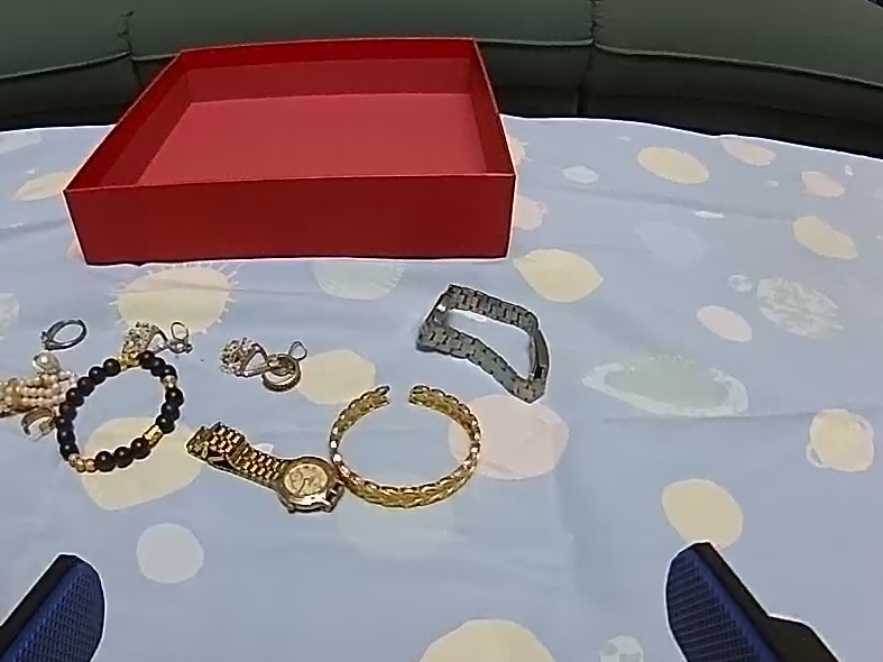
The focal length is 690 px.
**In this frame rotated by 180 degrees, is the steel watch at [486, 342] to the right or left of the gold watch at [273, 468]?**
Left.

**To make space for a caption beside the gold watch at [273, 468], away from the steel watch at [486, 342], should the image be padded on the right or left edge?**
Left.

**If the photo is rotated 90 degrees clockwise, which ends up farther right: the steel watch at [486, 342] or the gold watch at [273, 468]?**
The steel watch.

